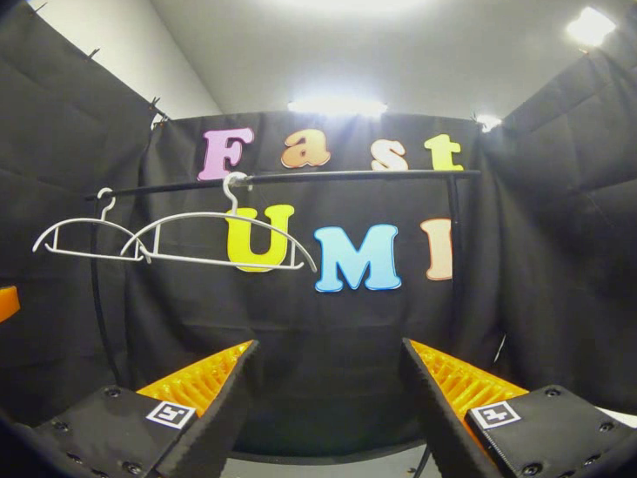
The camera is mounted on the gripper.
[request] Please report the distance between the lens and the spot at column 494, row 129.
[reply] 105 centimeters.
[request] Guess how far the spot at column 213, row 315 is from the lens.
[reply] 107 centimeters.
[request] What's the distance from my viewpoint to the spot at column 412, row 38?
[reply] 173 centimeters.
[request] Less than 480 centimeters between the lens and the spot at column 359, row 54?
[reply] Yes.
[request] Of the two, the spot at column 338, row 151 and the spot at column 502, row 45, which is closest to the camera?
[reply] The spot at column 338, row 151.
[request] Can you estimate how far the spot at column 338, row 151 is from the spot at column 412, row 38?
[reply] 175 centimeters.
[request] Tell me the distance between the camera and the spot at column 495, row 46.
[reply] 156 centimeters.
